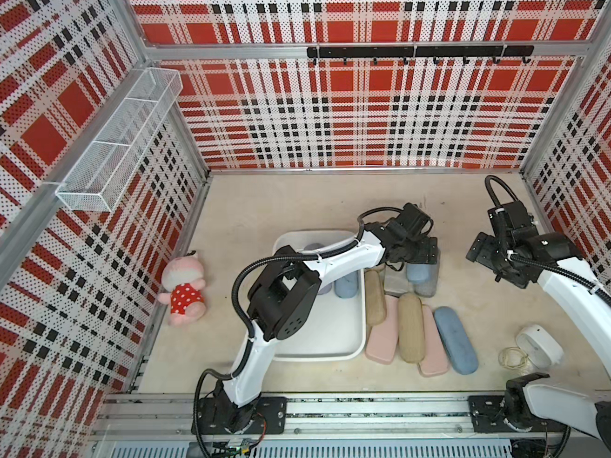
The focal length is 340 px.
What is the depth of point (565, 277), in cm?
49.5
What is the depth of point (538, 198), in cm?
120.3
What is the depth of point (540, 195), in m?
1.19
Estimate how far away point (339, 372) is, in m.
0.81
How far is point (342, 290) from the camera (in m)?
0.92
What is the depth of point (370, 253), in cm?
63.6
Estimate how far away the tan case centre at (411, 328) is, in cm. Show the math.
Actual size: about 16.2 cm
Edges: (411, 292), (411, 363)
Size in pixels = 363 - 292 = 71 px
Distance = focal length * actual size / size in pixels = 340 * 16.2 / 71 = 77.6 cm
